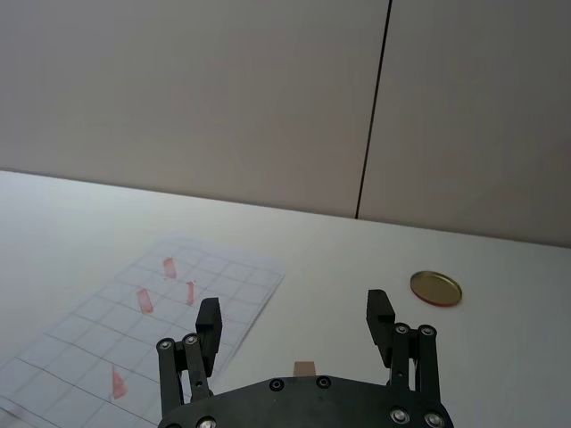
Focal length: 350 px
Prompt: Give me the depth of the spot at <369, 114>. In centimetres, please. A rough figure will do.
Response: 57 centimeters

Prompt: For the log: distance between the spot at <288, 222> and the spot at <287, 86> (centimetres)? A rough figure will do.
Response: 23 centimeters

Prompt: Check whether the distance from the camera to the spot at <288, 222> is below 100 centimeters. Reply YES or NO.
Response: YES

Prompt: Is the spot at <175, 280> set back farther from the camera than the spot at <287, 86>? Reply YES or NO.
Response: NO

Prompt: What's the straight distance from the spot at <175, 280> over to the spot at <422, 227> (centimetres)? A rough figure will do.
Response: 43 centimeters

Prompt: Which one is closer up, the spot at <515, 275> or the spot at <422, 227>?
Response: The spot at <515, 275>

